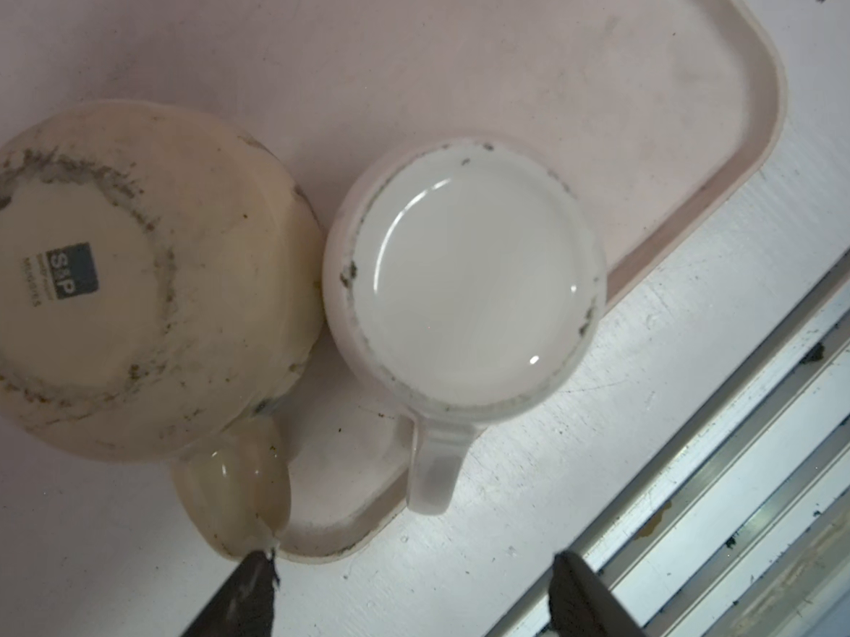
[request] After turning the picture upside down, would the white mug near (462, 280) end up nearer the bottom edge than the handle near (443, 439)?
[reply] Yes.
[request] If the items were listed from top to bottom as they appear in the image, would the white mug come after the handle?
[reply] No.
